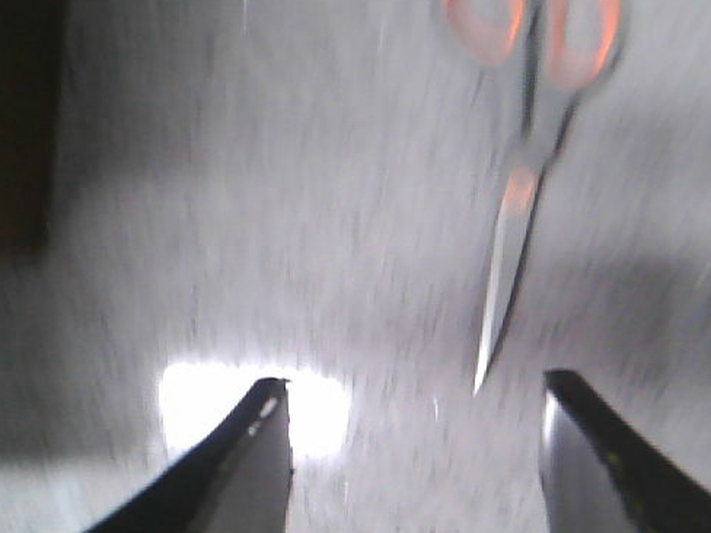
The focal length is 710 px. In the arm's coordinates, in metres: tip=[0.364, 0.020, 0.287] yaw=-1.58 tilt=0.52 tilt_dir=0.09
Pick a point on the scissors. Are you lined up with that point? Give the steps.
Scissors: at (560, 70)
Spot straight below the gripper: (444, 375)
Gap right in the image ≈ 0.053 m
Gap up in the image ≈ 0.123 m
Image right, in the arm's axes = (cos(yaw), sin(yaw)) = (cos(-1.58), sin(-1.58)) = (-0.009, -1.000)
Image up, in the arm's axes = (-sin(yaw), cos(yaw)) = (1.000, -0.009)
Move = gap right * image right + gap up * image up = 0.053 * (-0.009, -1.000) + 0.123 * (1.000, -0.009) = (0.123, -0.054) m
New position = tip + move = (0.364, 0.020) + (0.123, -0.054) = (0.487, -0.034) m
Distance to move = sqrt(0.123^2 + (-0.054)^2) = 0.134 m
Lined up (within 0.02 m)? 0.134 >= 0.02, so no
